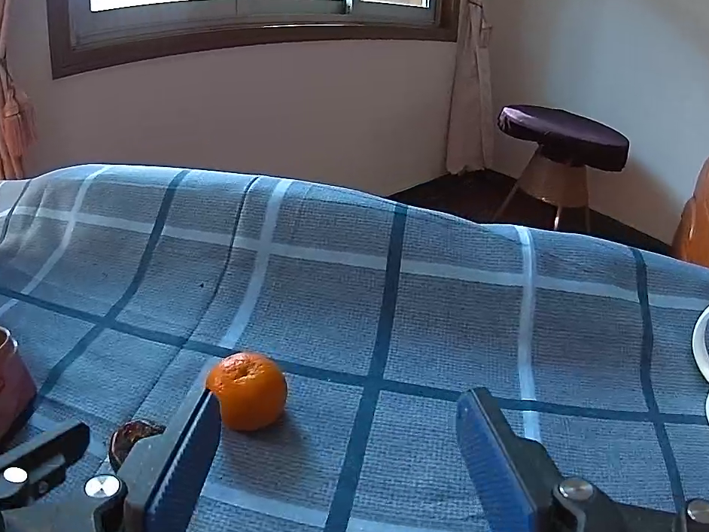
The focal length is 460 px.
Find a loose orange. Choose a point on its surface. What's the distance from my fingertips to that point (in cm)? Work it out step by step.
Where the fingertips would meet: at (338, 402), depth ≈ 12.9 cm
Loose orange: at (248, 389), depth ≈ 24.3 cm
Ahead = object depth - fingertip depth = 24.3 - 12.9 = 11.4 cm
Right of the fingertips ≈ -4.8 cm
Down from the fingertips ≈ 2.5 cm
Total distance = √(ahead² + right² + down²) = √(11.4² + (-4.8)² + 2.5²) = 12.6 cm
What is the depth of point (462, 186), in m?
2.325
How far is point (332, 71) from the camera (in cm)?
159.0
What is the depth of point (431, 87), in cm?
205.9
